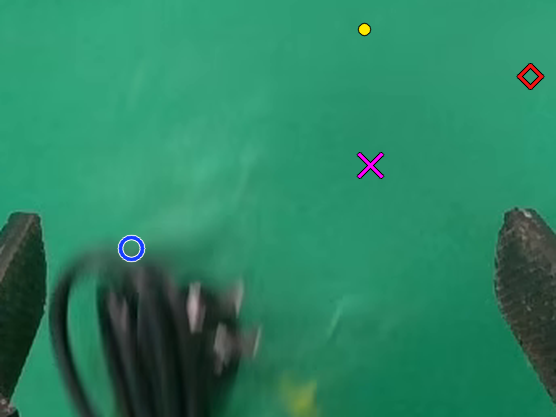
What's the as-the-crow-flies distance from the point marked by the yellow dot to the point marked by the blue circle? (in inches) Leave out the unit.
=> 4.4
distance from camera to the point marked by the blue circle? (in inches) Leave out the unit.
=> 9.9
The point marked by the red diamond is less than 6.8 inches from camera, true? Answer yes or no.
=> No
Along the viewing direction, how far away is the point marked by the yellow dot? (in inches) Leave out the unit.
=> 9.3
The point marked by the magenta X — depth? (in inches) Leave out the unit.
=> 9.0
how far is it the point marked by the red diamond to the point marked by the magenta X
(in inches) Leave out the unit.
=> 2.2
